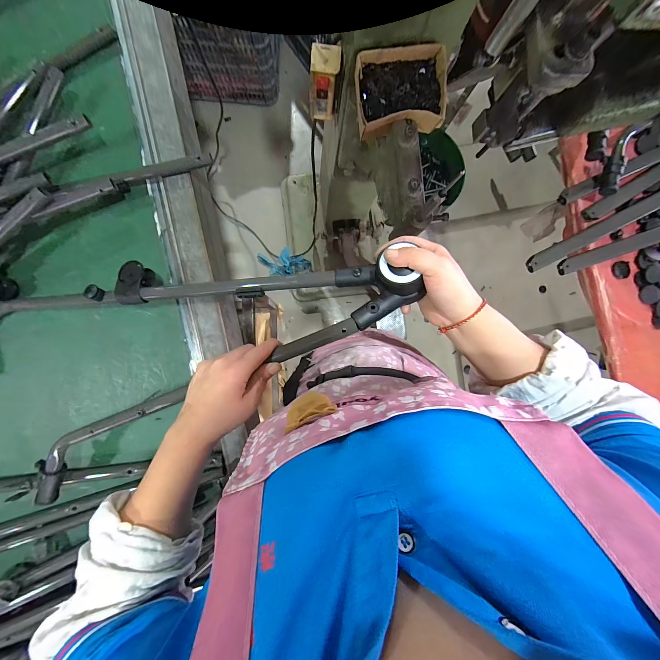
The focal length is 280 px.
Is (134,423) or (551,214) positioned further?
(551,214)

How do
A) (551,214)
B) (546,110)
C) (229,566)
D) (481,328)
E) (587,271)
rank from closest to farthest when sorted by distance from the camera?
(229,566), (546,110), (481,328), (587,271), (551,214)

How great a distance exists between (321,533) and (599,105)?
1.091 ft

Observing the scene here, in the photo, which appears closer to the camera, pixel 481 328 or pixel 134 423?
pixel 481 328

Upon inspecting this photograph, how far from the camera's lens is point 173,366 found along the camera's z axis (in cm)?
48.0

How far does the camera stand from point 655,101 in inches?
6.90

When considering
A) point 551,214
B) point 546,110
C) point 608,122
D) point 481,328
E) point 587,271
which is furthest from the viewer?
point 551,214

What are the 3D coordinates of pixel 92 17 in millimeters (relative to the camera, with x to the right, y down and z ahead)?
(-402, -529, 481)

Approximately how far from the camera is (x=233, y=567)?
170 mm

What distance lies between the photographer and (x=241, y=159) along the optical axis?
134.0 cm

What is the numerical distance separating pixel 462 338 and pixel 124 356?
0.519 m

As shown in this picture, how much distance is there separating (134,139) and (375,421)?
0.605m

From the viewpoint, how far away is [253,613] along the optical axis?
0.154 m

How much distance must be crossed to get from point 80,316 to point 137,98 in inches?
15.04

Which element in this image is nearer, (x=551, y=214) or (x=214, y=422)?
(x=214, y=422)

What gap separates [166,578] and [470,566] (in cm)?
28.6

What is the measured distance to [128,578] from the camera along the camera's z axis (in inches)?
9.98

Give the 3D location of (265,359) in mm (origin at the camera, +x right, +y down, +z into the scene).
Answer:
(-75, 34, 331)

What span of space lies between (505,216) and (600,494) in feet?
5.145

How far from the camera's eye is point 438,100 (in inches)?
17.16

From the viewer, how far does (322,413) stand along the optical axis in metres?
0.241

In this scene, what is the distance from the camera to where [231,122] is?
130.6 centimetres

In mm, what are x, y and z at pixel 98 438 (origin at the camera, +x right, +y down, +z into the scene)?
(-385, 181, 473)
